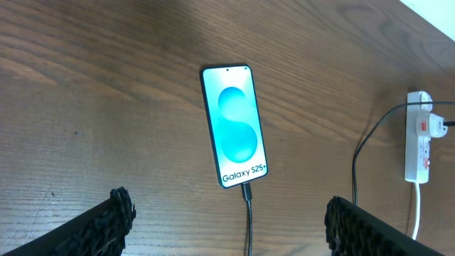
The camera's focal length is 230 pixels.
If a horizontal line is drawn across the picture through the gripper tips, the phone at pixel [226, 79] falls above it.
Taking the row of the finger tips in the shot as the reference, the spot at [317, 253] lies below it.
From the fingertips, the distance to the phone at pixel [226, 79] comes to 23.1 cm.
